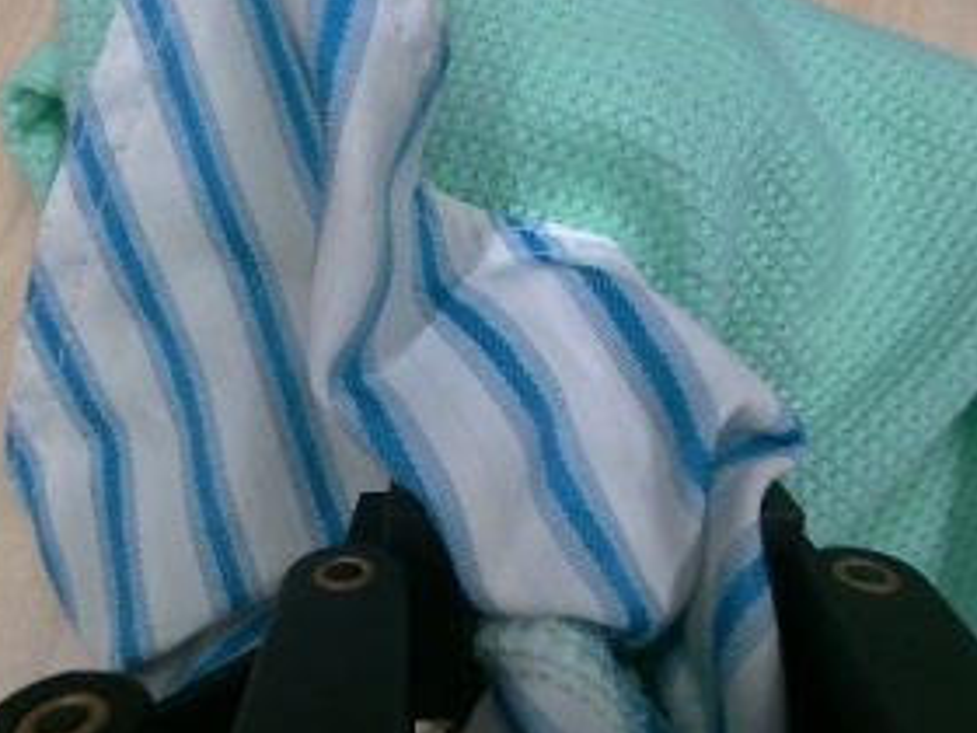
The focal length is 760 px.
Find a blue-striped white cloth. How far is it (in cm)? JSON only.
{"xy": [308, 333], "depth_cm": 8.7}
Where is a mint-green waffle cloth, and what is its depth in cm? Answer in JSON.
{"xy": [870, 207], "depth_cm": 9.4}
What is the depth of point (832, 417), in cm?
9.2
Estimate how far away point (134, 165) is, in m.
0.084
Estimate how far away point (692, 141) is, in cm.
8.6
